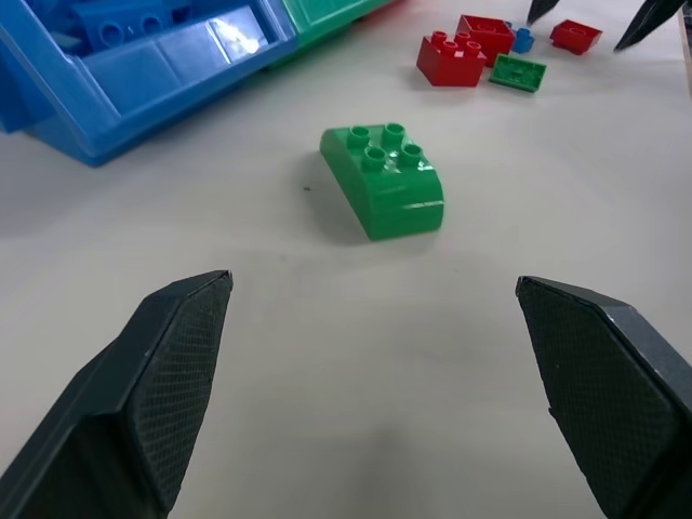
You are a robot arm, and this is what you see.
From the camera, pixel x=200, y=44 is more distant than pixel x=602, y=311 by 0.092 meters.
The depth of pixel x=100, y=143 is 0.134 meters.
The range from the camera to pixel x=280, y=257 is 0.145 meters.
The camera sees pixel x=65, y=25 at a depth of 0.158 meters.
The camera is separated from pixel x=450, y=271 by 0.151 meters.
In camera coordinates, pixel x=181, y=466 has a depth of 0.070 meters.
